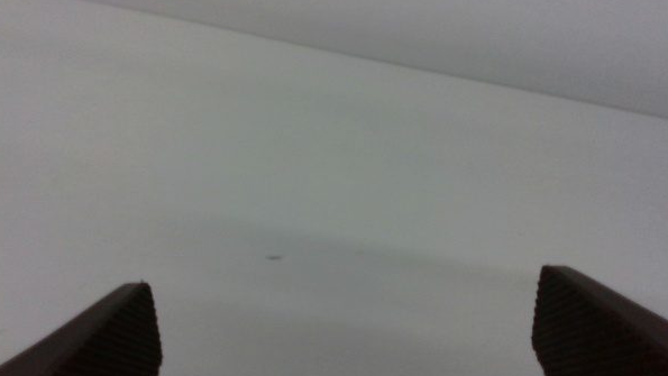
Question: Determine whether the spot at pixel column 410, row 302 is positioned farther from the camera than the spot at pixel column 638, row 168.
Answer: no

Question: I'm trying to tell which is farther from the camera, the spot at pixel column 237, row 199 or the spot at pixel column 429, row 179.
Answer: the spot at pixel column 429, row 179

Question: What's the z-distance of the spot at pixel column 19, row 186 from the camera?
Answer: about 0.319 metres

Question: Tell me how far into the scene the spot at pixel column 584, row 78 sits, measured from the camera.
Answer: about 0.607 metres

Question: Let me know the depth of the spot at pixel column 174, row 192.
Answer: about 0.342 metres

